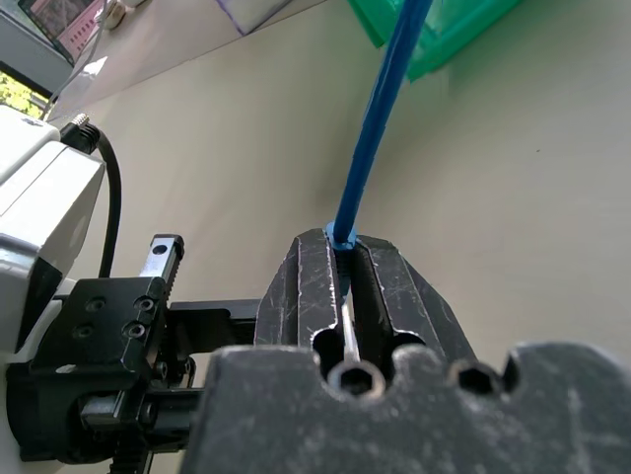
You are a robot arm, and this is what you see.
<question>From where this photo was taken, how far away is the surface at (16,281)?
a) 24.5 cm b) 17.0 cm c) 8.2 cm d) 11.8 cm</question>
<answer>c)</answer>
<question>Out of the surface at (26,209) and the surface at (448,131), which is closer in?
a) the surface at (26,209) b) the surface at (448,131)</question>
<answer>a)</answer>
<question>For this image, is the camera closer to the surface at (345,71) or not, when compared with the surface at (436,371)?
a) No b) Yes</question>
<answer>a)</answer>
<question>Camera distance of the surface at (156,426)?
a) 2.6 cm b) 6.7 cm c) 10.9 cm d) 4.2 cm</question>
<answer>c)</answer>
<question>Checking: how far is the surface at (45,175) from my camera right now?
a) 4.5 cm b) 9.2 cm</question>
<answer>b)</answer>
